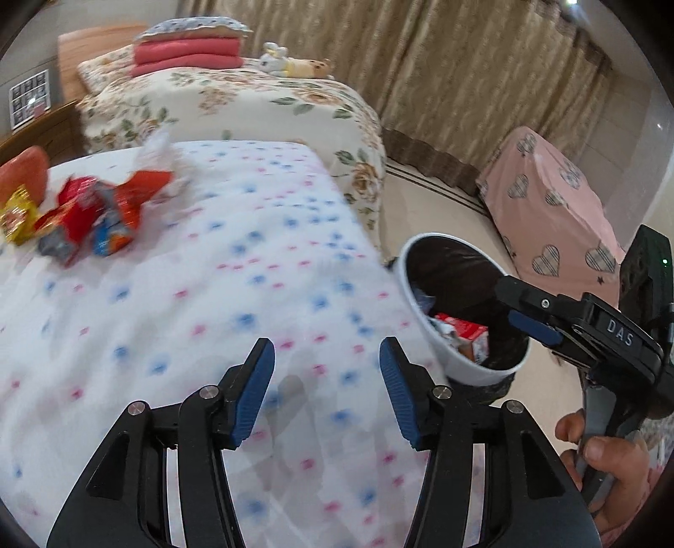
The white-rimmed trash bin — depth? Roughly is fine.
21 cm

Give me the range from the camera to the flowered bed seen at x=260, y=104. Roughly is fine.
72 cm

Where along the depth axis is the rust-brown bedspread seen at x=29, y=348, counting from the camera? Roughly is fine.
No rust-brown bedspread in view, so I can't say.

